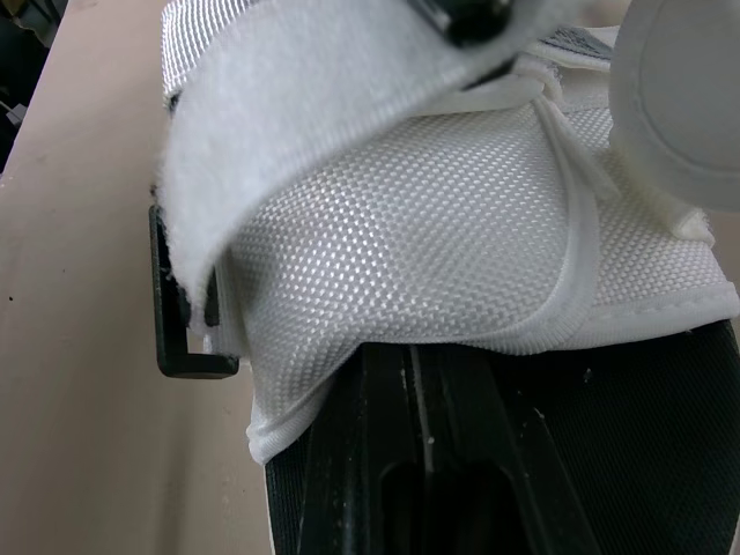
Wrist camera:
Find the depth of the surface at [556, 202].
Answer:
about 7.7 cm
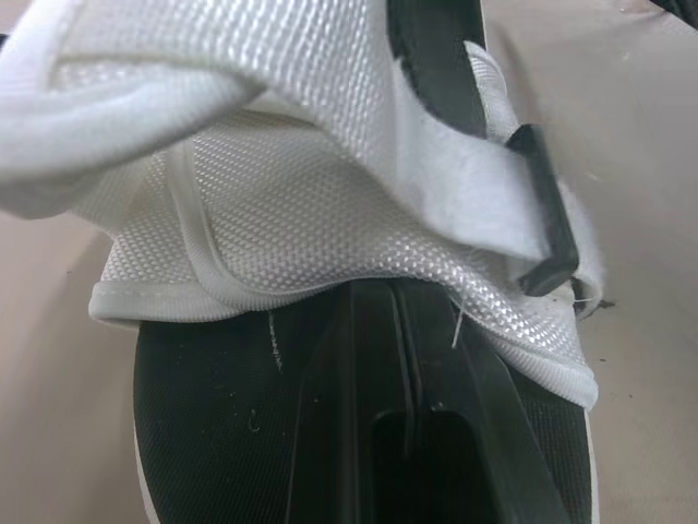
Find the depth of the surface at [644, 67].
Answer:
about 18.9 cm
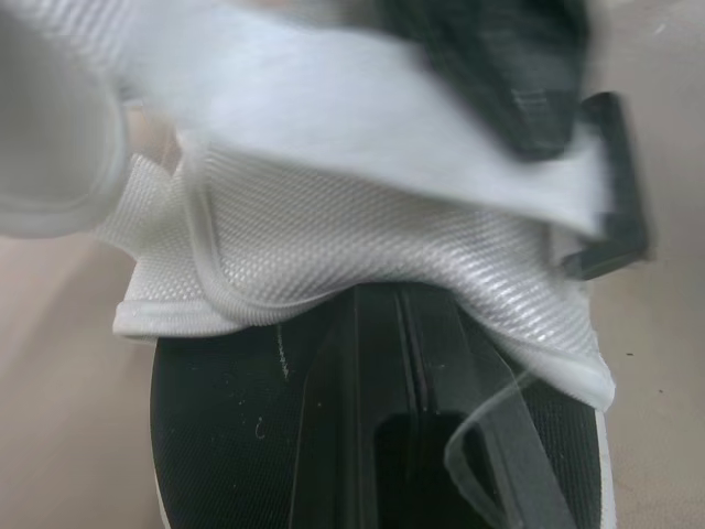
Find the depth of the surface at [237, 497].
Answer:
about 8.3 cm
